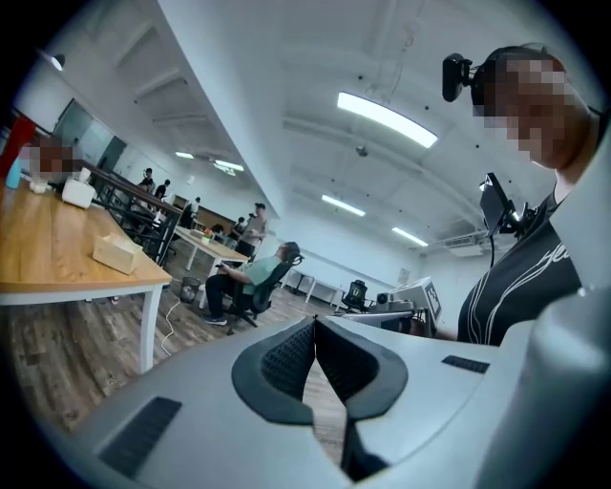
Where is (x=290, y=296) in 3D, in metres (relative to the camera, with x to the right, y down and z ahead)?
(-0.560, 1.472, 3.930)

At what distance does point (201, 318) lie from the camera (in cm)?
133.9

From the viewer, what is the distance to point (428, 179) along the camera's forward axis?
2370 millimetres

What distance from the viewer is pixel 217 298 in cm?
137.5

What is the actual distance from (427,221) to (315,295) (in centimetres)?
423.5

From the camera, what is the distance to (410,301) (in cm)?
17.9

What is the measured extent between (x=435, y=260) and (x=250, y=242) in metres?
6.063

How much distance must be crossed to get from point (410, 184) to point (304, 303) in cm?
399.2

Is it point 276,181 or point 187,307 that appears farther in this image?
point 276,181

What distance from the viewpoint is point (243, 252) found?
3042 mm

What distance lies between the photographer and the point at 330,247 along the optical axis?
4.896 m

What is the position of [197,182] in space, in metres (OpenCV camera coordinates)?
(-4.580, -2.493, 4.713)

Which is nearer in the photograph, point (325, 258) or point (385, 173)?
point (385, 173)

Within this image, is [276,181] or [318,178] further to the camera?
[318,178]

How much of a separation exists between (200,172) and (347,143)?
5.801 meters

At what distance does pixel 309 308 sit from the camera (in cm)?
362.8

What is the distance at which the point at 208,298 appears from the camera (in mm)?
1345

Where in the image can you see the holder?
(116,252)
